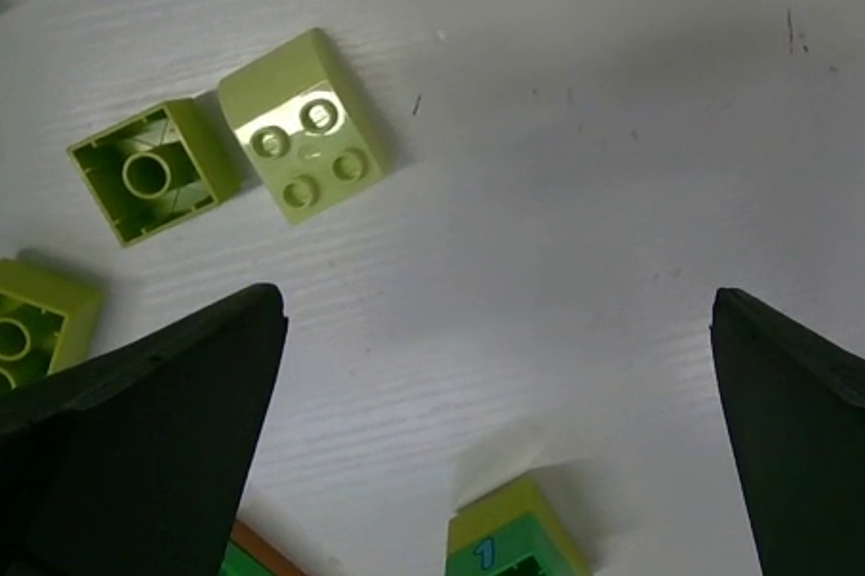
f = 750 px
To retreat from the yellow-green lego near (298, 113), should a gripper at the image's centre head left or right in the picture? right
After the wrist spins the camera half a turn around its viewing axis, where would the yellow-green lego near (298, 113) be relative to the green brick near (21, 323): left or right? left
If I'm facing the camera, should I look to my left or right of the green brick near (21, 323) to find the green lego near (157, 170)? left
